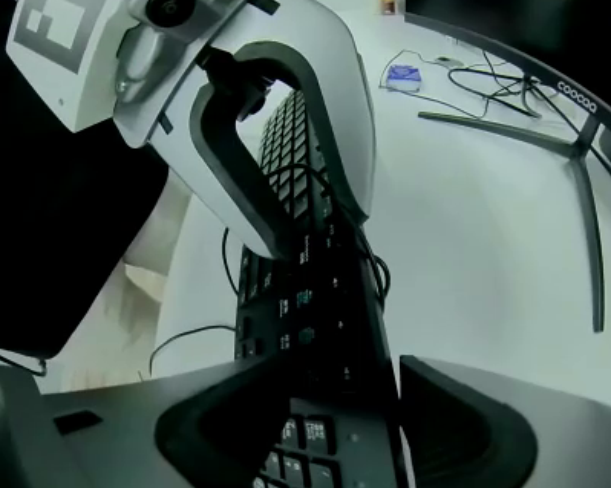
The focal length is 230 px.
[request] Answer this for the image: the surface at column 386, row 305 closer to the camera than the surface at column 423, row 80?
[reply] yes
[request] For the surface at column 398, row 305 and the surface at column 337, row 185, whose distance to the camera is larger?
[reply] the surface at column 398, row 305
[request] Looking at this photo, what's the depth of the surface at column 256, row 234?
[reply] roughly 11.7 centimetres
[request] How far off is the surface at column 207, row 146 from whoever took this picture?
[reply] roughly 10.2 centimetres
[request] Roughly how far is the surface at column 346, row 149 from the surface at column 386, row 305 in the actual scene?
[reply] roughly 12.4 centimetres
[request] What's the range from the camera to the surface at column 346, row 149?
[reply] roughly 8.8 centimetres
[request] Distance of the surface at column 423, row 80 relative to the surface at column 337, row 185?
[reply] roughly 41.8 centimetres
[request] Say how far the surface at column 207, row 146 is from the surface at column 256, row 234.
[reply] roughly 4.8 centimetres
